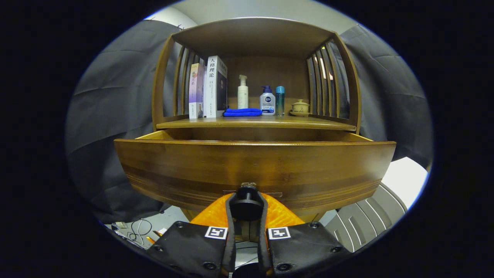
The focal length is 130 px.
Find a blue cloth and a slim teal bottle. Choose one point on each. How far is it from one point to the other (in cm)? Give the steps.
Blue cloth: at (247, 112), depth: about 44.2 cm
Slim teal bottle: at (280, 89), depth: about 46.2 cm
Gap in the image plane: about 18.2 cm
Depth gap = 46.2 - 44.2 = 2.0 cm
Distance = sqrt(gap in the image plane^2 + depth gap^2) = sqrt(18.2^2 + 2.0^2) = 18.3 cm
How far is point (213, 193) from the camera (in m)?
0.165
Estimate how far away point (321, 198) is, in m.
0.157
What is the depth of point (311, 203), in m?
0.160
